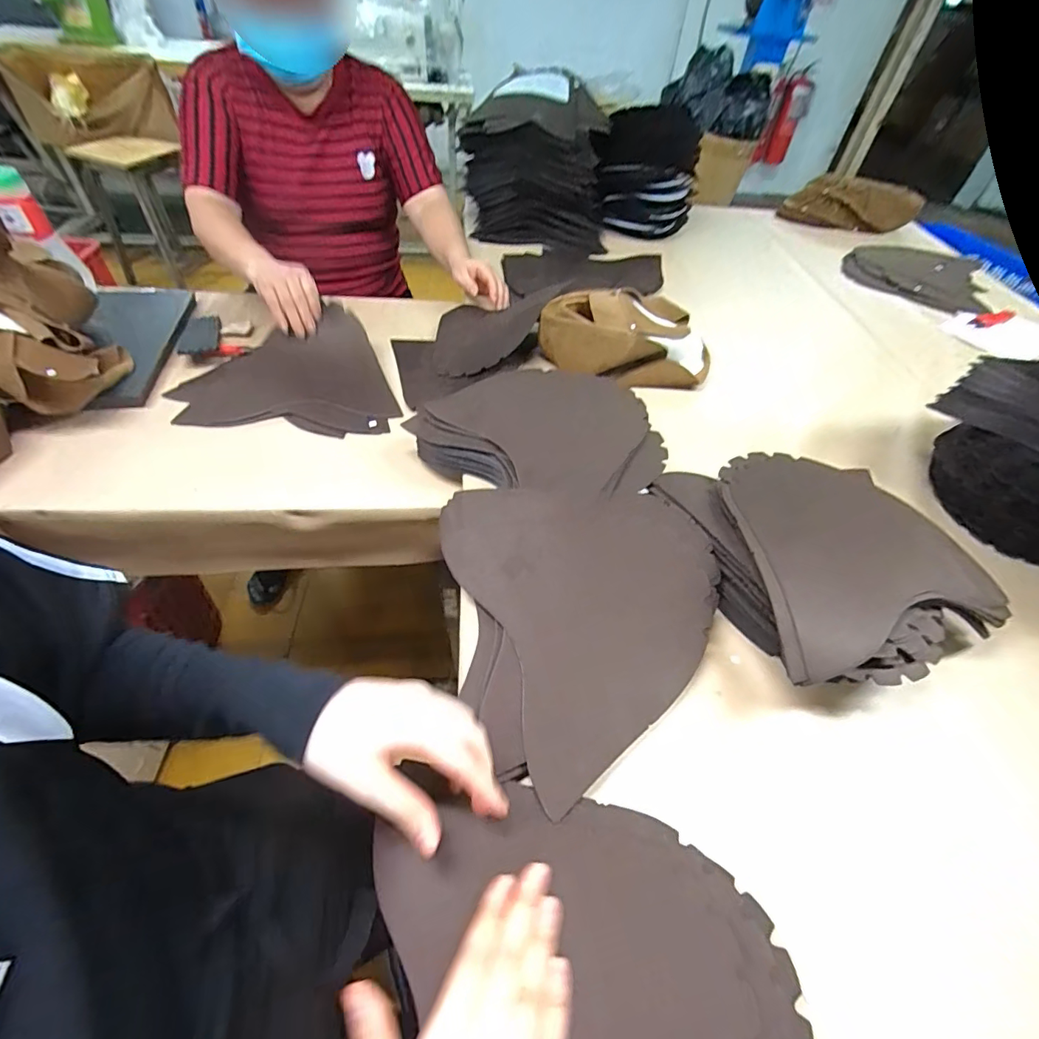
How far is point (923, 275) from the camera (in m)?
1.002
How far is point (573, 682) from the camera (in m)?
0.411
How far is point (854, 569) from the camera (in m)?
0.429
